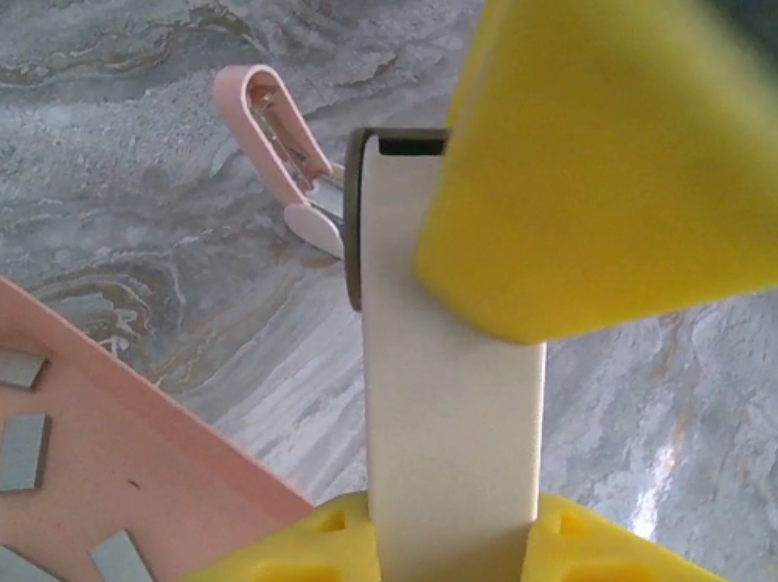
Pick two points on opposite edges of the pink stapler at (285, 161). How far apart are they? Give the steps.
Real size: about 2.6 cm
Endpoints: (261, 176), (317, 142)
Apparent size = sqrt((317 - 261)^2 + (176 - 142)^2) = 66 px
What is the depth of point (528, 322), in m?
0.068
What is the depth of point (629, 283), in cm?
5.5
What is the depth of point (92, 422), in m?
0.218
